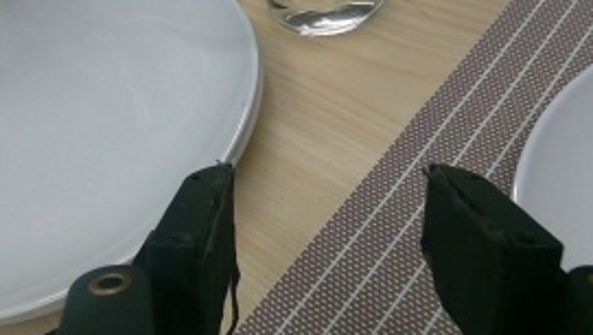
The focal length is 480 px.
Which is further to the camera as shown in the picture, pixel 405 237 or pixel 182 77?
pixel 182 77

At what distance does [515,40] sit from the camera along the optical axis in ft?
0.713

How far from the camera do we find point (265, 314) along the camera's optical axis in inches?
6.56

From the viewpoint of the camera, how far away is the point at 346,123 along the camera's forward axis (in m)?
0.207

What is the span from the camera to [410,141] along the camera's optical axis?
19.7 centimetres

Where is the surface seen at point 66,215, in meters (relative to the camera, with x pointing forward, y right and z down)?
(0.201, -0.098, 0.021)

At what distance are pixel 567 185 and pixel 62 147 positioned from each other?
213mm

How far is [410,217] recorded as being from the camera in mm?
178

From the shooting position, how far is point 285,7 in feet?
0.760

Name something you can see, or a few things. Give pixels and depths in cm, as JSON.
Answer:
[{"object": "large white plate", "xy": [33, 136], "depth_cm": 23.0}]

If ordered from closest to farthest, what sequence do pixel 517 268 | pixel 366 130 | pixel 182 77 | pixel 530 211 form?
1. pixel 517 268
2. pixel 530 211
3. pixel 366 130
4. pixel 182 77

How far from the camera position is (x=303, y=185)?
0.635 feet

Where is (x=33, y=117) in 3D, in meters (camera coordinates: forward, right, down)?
(0.238, -0.133, -0.025)

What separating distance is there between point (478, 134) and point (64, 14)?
0.762 ft

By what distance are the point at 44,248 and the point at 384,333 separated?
0.138 m

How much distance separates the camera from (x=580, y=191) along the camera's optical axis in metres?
0.163

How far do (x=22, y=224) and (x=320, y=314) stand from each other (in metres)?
0.134

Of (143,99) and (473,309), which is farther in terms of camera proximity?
(143,99)
